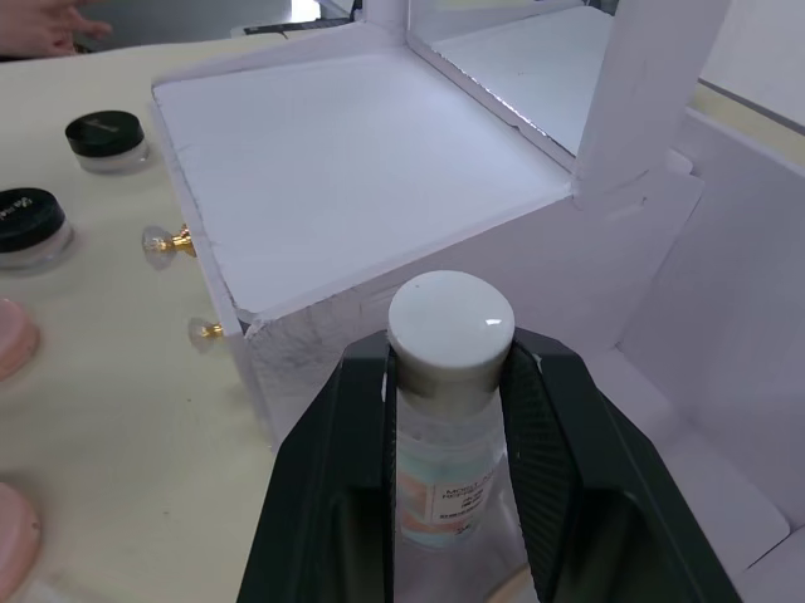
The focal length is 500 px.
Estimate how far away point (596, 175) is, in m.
0.150
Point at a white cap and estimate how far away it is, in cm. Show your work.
Position in the image: (449, 328)
Endpoints: (387, 327), (513, 332)
Size in pixels = √((513 - 387)² + (332 - 327)²) = 126 px
Physical size ≈ 2.3 cm
Distance = focal length · physical size / size in pixels = 500 · 2.3 / 126 = 9.1 cm
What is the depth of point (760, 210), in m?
0.173
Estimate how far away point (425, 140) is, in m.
0.197
